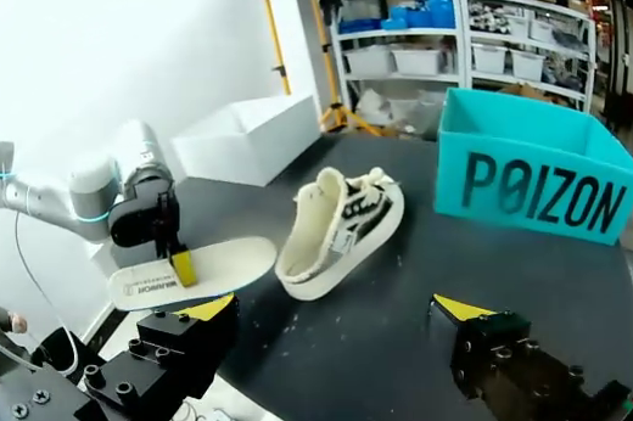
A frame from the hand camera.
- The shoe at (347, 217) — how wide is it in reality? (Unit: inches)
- I'd estimate 5.4 in.
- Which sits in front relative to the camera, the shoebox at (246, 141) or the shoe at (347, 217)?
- I'd say the shoe.
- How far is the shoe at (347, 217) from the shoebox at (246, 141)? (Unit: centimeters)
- roughly 32.6 cm
